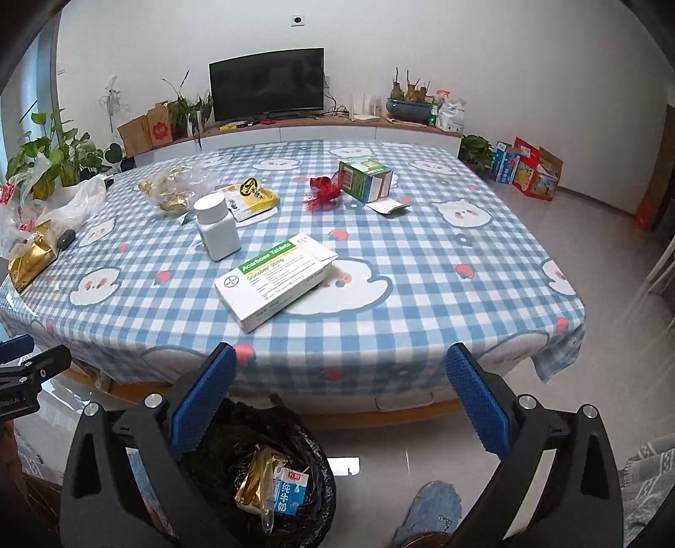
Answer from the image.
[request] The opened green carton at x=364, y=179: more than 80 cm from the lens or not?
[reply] no
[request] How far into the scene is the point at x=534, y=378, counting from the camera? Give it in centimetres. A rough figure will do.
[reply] Looks like 62 cm.
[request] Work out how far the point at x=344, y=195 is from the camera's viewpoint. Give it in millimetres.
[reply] The point at x=344, y=195 sits about 399 mm away.
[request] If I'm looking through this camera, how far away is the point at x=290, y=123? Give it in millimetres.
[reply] Around 1345 mm.
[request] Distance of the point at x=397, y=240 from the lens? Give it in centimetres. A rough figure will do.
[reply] It's about 32 cm away.
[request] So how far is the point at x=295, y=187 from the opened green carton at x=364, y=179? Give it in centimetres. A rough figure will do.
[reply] ~13 cm
